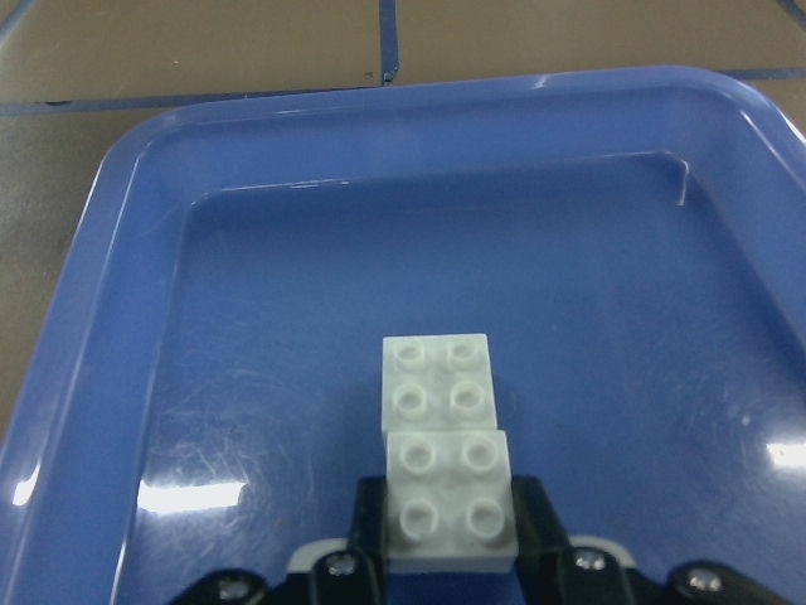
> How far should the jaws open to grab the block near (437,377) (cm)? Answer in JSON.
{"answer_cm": 3.2}
